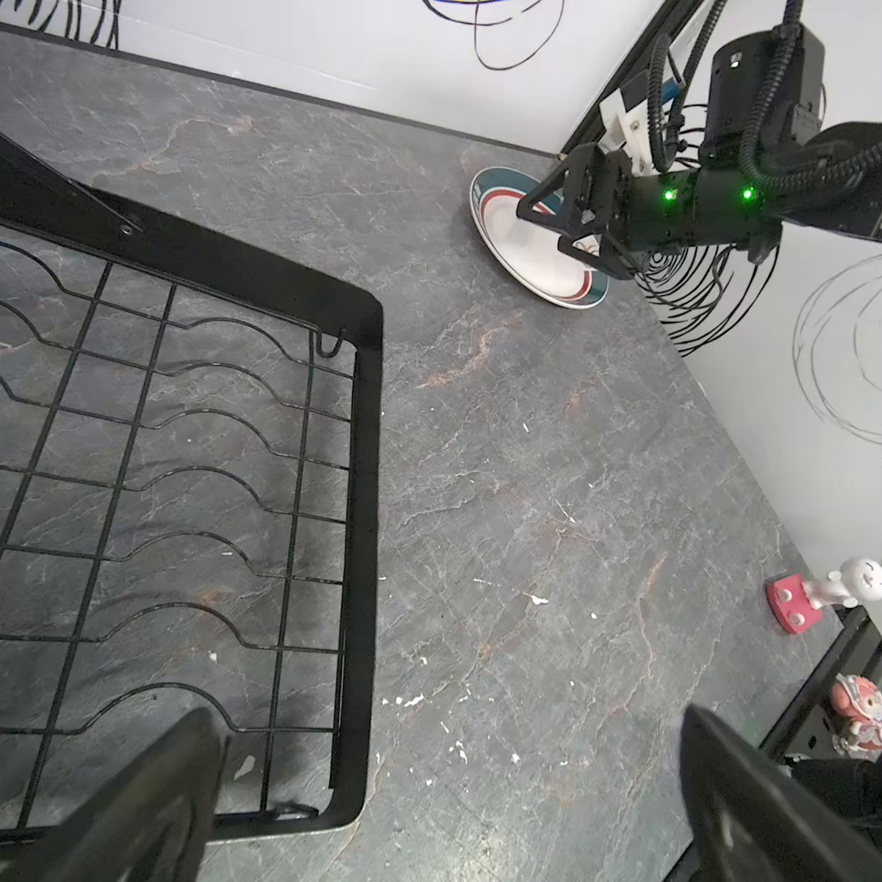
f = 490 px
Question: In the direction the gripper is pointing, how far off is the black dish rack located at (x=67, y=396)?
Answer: 19 cm

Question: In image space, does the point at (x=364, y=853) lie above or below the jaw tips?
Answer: below

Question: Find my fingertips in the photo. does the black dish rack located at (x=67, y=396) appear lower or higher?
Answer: higher

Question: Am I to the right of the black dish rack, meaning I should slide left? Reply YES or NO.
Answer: YES

